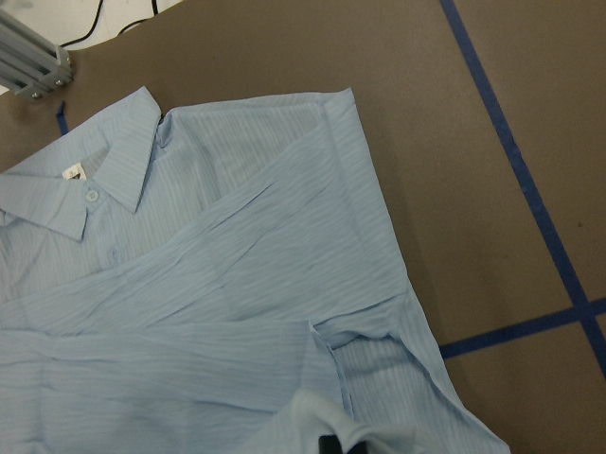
Q1. checking depth order, the point at (66, 325) or the point at (402, 144) nearer the camera? Tell me briefly.
A1. Going with the point at (402, 144).

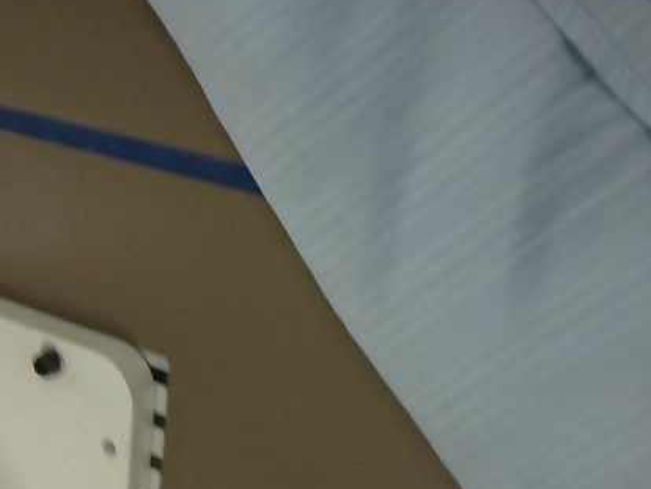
Q2. checking depth order, the point at (154, 186) or the point at (620, 104) nearer the camera? Tell me briefly.
A2. Going with the point at (620, 104).

